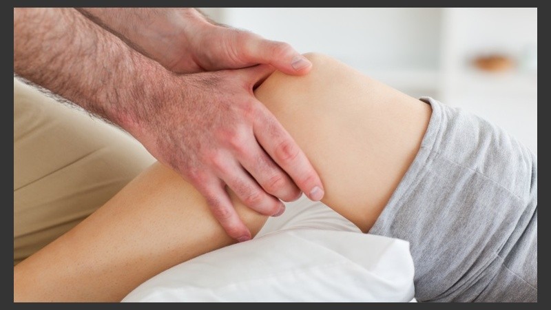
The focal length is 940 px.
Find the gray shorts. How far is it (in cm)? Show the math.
Pixel: (468, 212)
Edges: (452, 107), (479, 300)
Apparent size = √((479 − 452)² + (300 − 107)²) = 195 px
Actual size ≈ 19.8 cm
Distance from the camera = focal length × actual size / apparent size = 940 × 19.8 / 195 = 95.4 cm
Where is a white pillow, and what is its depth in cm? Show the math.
Pixel: (292, 265)
Edges: (122, 300), (410, 255)
Apparent size = √((410 − 122)² + (300 − 255)²) = 291 px
Actual size ≈ 26.9 cm
Distance from the camera = focal length × actual size / apparent size = 940 × 26.9 / 291 = 86.9 cm
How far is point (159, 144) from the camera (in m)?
1.025
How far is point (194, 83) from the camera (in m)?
1.044
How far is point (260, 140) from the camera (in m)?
1.012
